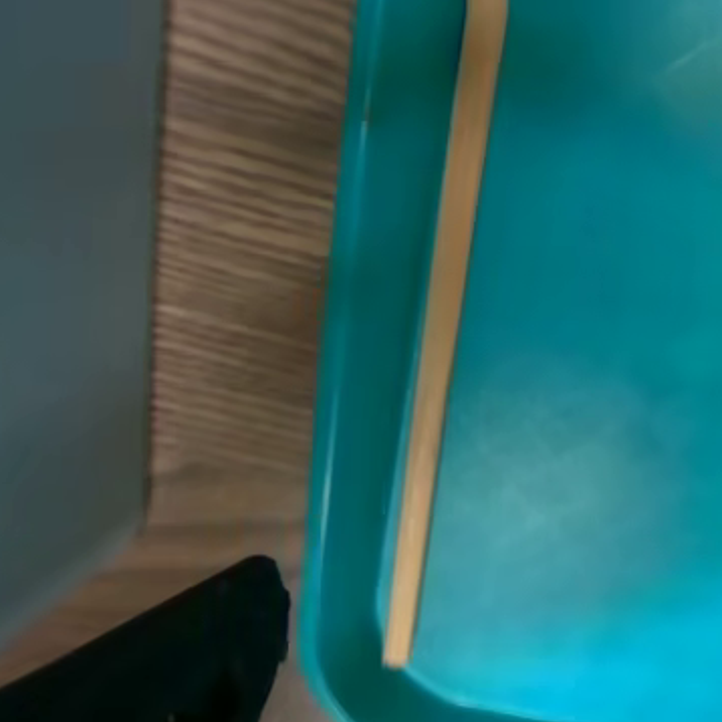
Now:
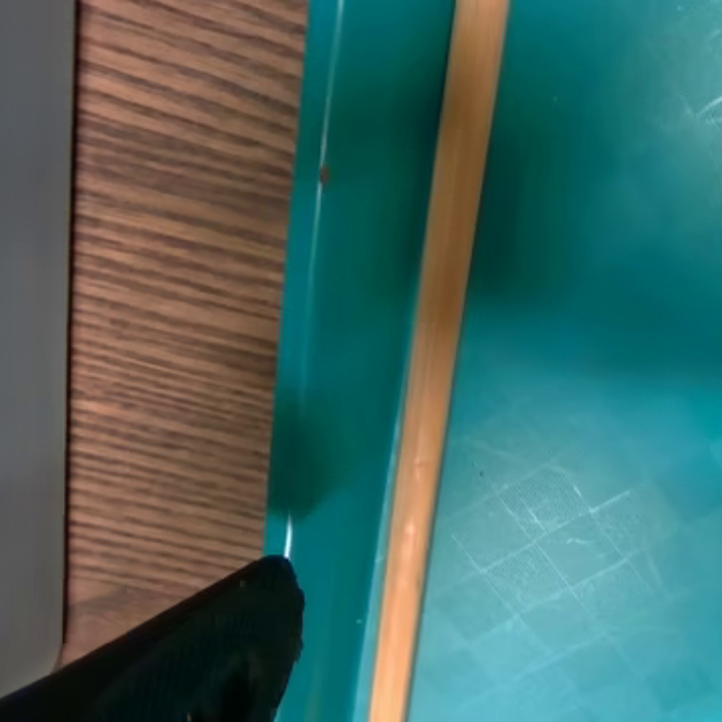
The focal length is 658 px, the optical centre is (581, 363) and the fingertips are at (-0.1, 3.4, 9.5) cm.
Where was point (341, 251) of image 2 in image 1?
[377, 180]
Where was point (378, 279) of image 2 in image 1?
[408, 201]
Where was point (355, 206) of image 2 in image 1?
[391, 145]
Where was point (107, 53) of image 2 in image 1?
[190, 19]
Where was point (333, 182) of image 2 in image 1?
[374, 125]
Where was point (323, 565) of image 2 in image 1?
[358, 432]
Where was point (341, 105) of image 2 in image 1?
[381, 70]
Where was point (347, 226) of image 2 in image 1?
[381, 161]
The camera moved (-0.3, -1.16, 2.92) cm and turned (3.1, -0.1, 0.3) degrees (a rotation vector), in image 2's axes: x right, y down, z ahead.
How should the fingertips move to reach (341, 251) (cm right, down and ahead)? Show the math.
Match in image 1: (377, 180)
Lens distortion: small
With the camera's turn undone = (377, 180) rotated by (-3.1, 0.1, -0.3) degrees = (380, 219)
Parallax in x = 380 − 341 = 39 px
Pixels from centre = 380 − 581 = -201 px
Depth = (focal length × move right − pixels from centre × move ahead) ÷ parallax = (658 × (-0.3) − (-201) × 2.92) ÷ 39 = (-197.4 − (-586.92)) ÷ 39 = 389.52 ÷ 39 = 10.0 cm
Right of the camera = (x − centre x) × depth ÷ focal length = (341 − 581) × 10.0 ÷ 658 = -3.6 cm
Down from the camera = (y − centre y) × depth ÷ focal length = (251 − 363) × 10.0 ÷ 658 = -1.7 cm
From the fingertips = (right, down, depth) − fingertips = (-3.6, -1.7, 10.0) − (-0.1, 3.4, 9.5) = (-3.5, -5.1, 0.5) cm
Would closing now pinch that exact spot? no
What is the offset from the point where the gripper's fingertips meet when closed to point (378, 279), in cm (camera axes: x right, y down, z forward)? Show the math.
Match in image 1: (408, 201)
Lens distortion: small
With the camera's turn undone = (408, 201) rotated by (-3.1, 0.1, -0.3) degrees = (410, 239)
Parallax in y = 239 − 279 = -40 px
Pixels from centre = 239 − 363 = -124 px
Depth = (focal length × move down − pixels from centre × move ahead) ÷ parallax = (658 × (-1.16) − (-124) × 2.92) ÷ (-40) = (-763.28 − (-362.08)) ÷ (-40) = -401.2 ÷ (-40) = 10.0 cm
Right of the camera = (x − centre x) × depth ÷ focal length = (378 − 581) × 10.0 ÷ 658 = -3.1 cm
Down from the camera = (y − centre y) × depth ÷ focal length = (279 − 363) × 10.0 ÷ 658 = -1.3 cm
From the fingertips = (right, down, depth) − fingertips = (-3.1, -1.3, 10.0) − (-0.1, 3.4, 9.5) = (-3.0, -4.7, 0.5) cm
Would closing now pinch that exact spot? no
